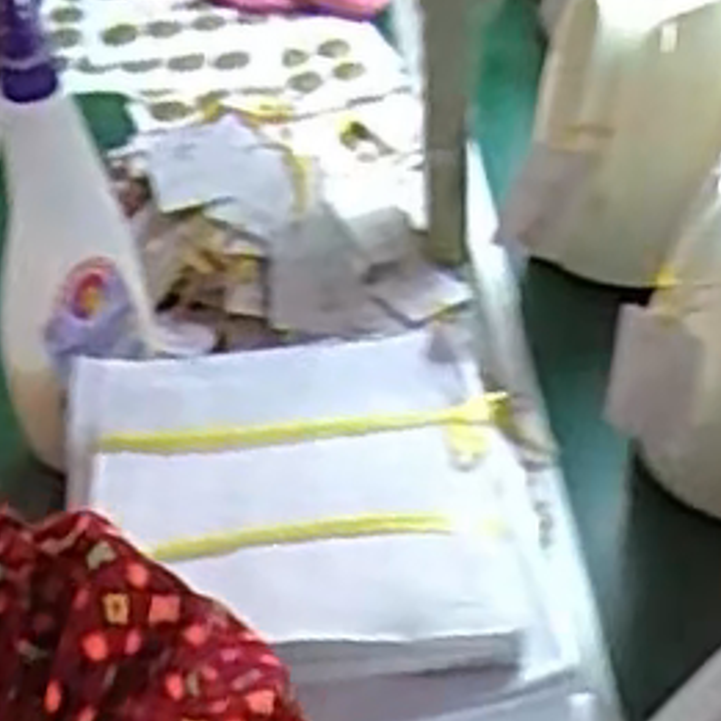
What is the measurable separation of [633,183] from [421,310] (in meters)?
0.155

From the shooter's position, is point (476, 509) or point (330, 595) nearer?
point (330, 595)

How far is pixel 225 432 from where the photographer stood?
786 millimetres

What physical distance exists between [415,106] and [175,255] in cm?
22.6

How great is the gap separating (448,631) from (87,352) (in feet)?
0.989

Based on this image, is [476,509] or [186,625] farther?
[476,509]

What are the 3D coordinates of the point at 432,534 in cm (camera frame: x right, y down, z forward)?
(3.2, 7.7, 70.5)

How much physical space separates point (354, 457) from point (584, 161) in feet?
0.821

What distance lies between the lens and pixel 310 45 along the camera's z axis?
3.796 ft

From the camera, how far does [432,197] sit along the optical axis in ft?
3.375

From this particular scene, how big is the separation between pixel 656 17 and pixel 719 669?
0.409 meters

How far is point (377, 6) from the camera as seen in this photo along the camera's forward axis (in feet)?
3.727

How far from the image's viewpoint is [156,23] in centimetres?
116.7

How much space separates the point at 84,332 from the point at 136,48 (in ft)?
1.157

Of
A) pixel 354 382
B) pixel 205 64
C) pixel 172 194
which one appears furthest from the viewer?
pixel 205 64

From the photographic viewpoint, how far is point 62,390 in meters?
0.875

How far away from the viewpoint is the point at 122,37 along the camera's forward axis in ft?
3.782

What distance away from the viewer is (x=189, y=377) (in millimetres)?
828

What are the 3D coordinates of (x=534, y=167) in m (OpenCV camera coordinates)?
(0.099, -0.110, 0.900)

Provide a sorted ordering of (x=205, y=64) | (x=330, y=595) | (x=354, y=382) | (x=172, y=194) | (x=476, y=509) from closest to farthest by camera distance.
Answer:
1. (x=330, y=595)
2. (x=476, y=509)
3. (x=354, y=382)
4. (x=172, y=194)
5. (x=205, y=64)

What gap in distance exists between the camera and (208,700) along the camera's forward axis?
36.2 cm

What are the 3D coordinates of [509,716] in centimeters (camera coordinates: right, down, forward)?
(6.4, 15.3, 68.0)

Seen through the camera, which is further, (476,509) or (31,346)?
(31,346)
